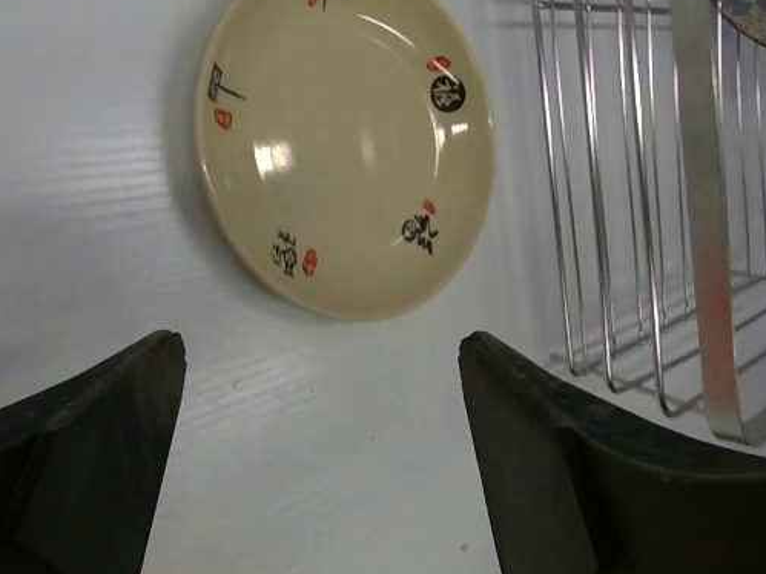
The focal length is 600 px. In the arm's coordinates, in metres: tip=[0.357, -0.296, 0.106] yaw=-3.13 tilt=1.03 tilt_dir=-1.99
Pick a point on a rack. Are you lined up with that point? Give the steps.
Rack: pixel (697, 177)
Going straight down, the gripper lands at: (193, 325)
Gap right in the image ≈ 0.161 m
Gap up in the image ≈ 0.054 m
Image right, in the arm's axes = (cos(yaw), sin(yaw)) = (cos(-3.13), sin(-3.13)) = (-1.000, -0.012)
Image up, in the arm's axes = (-sin(yaw), cos(yaw)) = (0.012, -1.000)
Move = gap right × image right + gap up × image up = 0.161 × (-1.000, -0.012) + 0.054 × (0.012, -1.000) = (-0.160, -0.056) m
Target = tip + move = (0.357, -0.296) + (-0.160, -0.056) = (0.197, -0.352) m
Length of the move = √((-0.160)² + (-0.056)²) = 0.170 m
Lined up (within 0.02 m)? 0.170 ≥ 0.02, so no
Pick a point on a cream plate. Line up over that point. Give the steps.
Cream plate: pixel (343, 115)
Going straight down, the gripper lands at: (193, 325)
Gap right in the image ≈ 0.063 m
Gap up in the image ≈ 0.085 m
Image right, in the arm's axes = (cos(yaw), sin(yaw)) = (cos(-3.13), sin(-3.13)) = (-1.000, -0.012)
Image up, in the arm's axes = (-sin(yaw), cos(yaw)) = (0.012, -1.000)
Move = gap right × image right + gap up × image up = 0.063 × (-1.000, -0.012) + 0.085 × (0.012, -1.000) = (-0.062, -0.086) m
Target = tip + move = (0.357, -0.296) + (-0.062, -0.086) = (0.295, -0.382) m
Length of the move = √((-0.062)² + (-0.086)²) = 0.106 m
Lined up before moving (within 0.02 m)? 0.106 ≥ 0.02, so no
